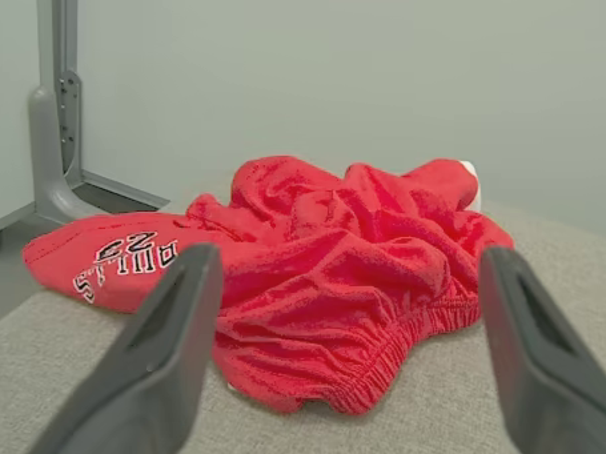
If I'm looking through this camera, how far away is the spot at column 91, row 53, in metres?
0.993
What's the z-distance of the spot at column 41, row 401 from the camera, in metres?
0.283
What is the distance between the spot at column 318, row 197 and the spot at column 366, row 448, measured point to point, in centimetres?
13.1
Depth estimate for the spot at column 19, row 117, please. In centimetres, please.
87.5
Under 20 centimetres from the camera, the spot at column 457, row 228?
no
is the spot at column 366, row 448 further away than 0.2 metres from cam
yes
